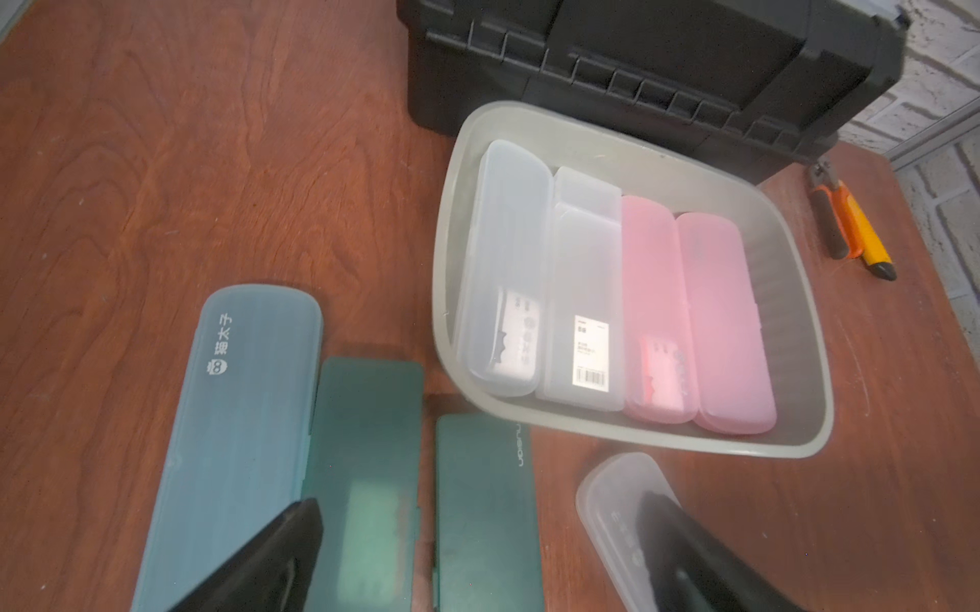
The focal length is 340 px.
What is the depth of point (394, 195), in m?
0.314
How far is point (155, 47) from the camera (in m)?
0.300
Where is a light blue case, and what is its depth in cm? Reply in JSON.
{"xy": [240, 438], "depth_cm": 21.2}
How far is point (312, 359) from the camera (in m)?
0.240
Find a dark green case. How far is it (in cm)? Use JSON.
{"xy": [488, 546], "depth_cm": 22.1}
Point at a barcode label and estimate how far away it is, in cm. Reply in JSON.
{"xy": [590, 358], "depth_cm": 28.0}
